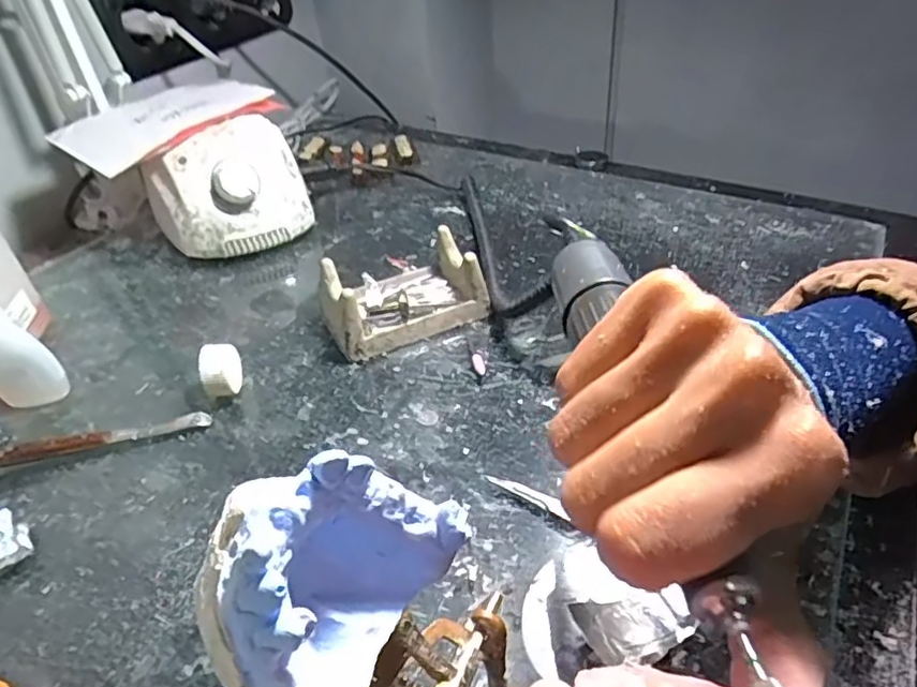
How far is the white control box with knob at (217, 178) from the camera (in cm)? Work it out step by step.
Edges: (155, 220), (298, 165)
Physical size ≈ 11.7 cm
Size in the image = sqrt((298 - 155)^2 + (220 - 165)^2) = 153 px
Focal length ≈ 630 px
Depth = focal length * physical size / size in the image = 630 * 11.7 / 153 = 48.2 cm
